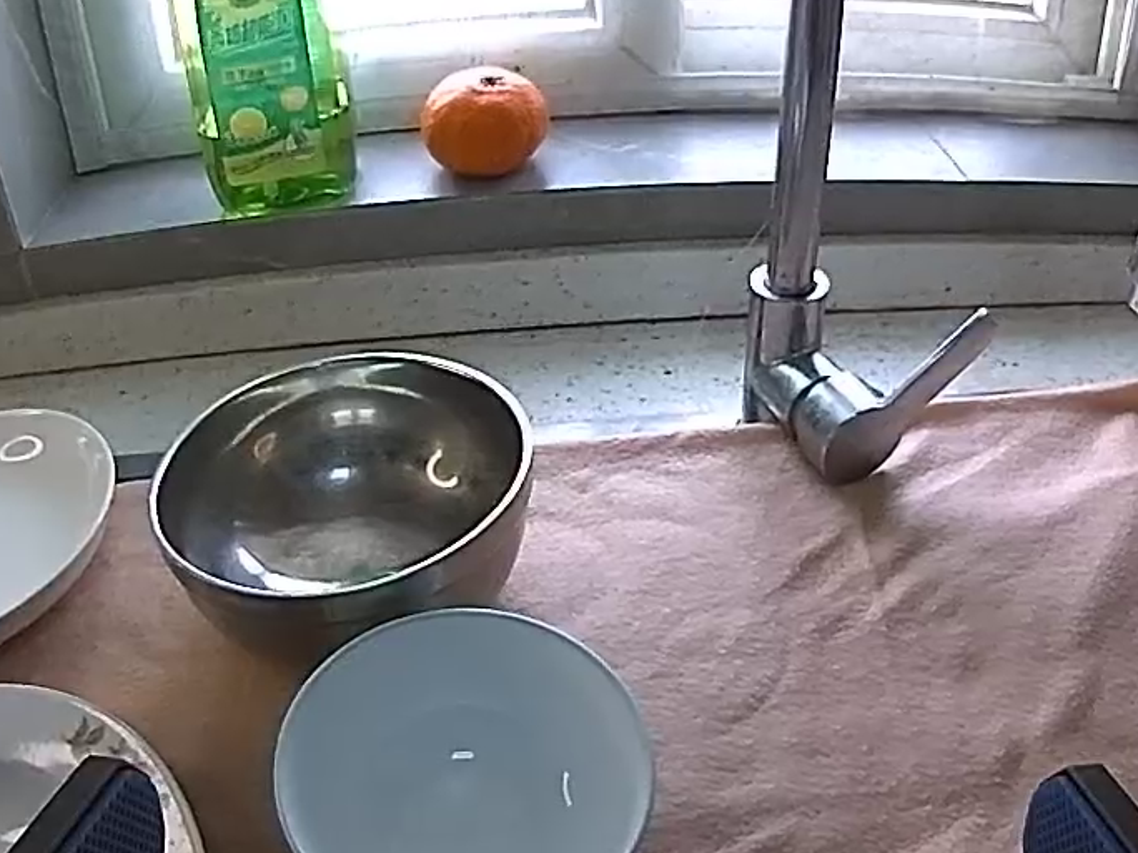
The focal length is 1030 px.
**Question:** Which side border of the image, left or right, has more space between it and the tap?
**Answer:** Left.

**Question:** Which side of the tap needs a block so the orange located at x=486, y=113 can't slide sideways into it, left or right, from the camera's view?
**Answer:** Left.

